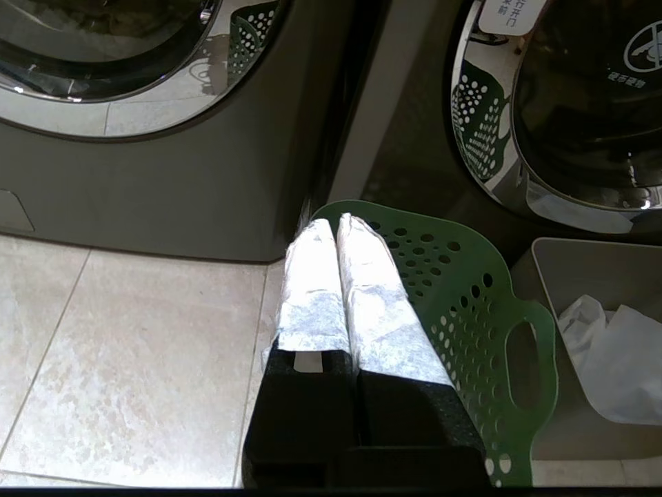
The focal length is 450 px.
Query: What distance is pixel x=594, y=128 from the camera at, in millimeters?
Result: Somewhere near 553 mm.
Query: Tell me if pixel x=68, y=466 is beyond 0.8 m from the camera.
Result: no
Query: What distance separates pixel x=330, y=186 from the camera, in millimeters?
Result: Around 704 mm.
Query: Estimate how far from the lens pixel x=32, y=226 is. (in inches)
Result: 29.6 in from the camera.
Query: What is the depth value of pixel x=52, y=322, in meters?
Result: 0.716 m or so.
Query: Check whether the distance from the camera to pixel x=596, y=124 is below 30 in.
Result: yes
